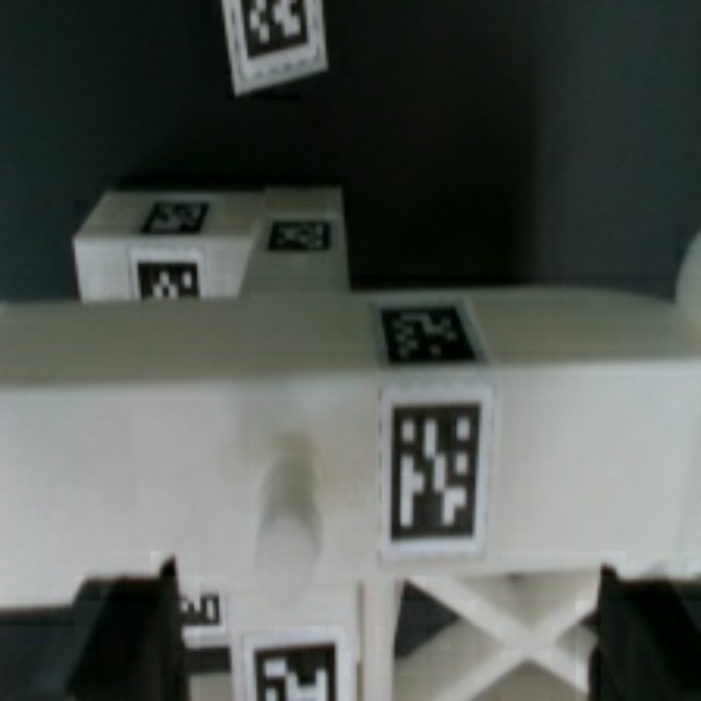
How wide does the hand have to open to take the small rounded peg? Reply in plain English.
Close to 1 centimeter.
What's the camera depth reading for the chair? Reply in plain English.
I'd say 10 centimeters.
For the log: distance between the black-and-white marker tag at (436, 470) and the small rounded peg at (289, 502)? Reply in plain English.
approx 3 centimeters
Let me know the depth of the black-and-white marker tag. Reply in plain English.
It's 11 centimeters away.
